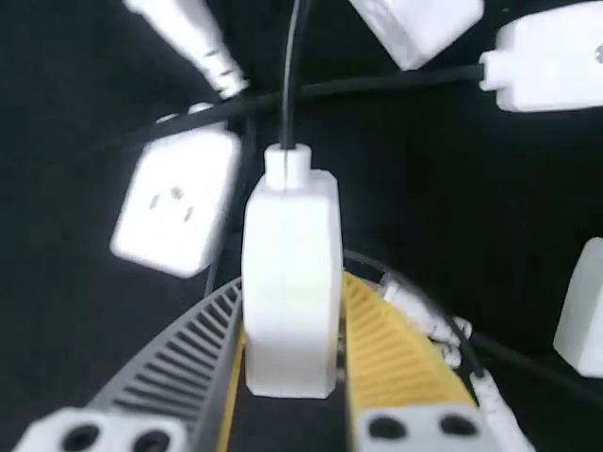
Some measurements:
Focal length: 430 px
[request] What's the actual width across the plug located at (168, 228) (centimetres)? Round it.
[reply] 3
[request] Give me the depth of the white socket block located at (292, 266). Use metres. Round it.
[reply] 0.11
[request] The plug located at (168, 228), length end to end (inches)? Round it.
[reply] 2
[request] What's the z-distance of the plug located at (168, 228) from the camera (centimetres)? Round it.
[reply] 14
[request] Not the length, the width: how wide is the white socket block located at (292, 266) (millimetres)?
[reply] 25
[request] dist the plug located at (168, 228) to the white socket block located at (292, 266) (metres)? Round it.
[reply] 0.05
